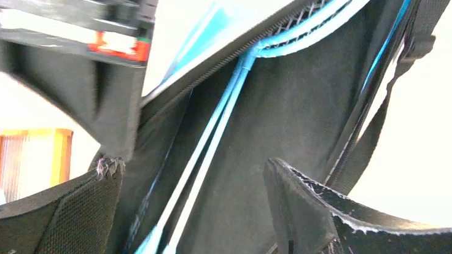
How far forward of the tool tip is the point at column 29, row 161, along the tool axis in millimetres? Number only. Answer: 170
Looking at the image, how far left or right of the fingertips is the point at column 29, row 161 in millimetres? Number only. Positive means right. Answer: -310
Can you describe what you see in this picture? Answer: A black item with light blue cords or trim and a zipper-like edge lies across a bright white surface, with dark gripper parts at the edges and an orange striped object at the left.
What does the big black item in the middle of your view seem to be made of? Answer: It seems to be made of fabric.
